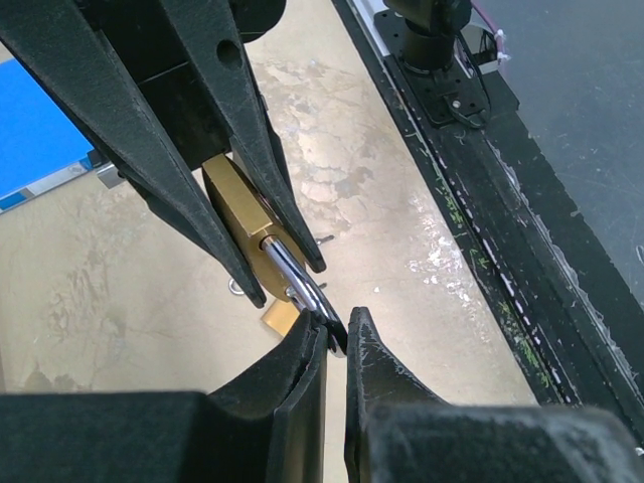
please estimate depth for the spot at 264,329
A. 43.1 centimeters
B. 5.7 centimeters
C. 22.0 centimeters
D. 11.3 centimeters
A
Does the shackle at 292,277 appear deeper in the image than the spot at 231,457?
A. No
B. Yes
B
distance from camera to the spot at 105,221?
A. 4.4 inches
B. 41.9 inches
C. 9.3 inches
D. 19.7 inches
D
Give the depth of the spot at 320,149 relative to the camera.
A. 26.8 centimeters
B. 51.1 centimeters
B
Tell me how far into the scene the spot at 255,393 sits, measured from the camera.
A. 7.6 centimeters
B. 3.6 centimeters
A
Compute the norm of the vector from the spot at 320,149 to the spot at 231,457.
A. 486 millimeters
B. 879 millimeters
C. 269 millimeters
A
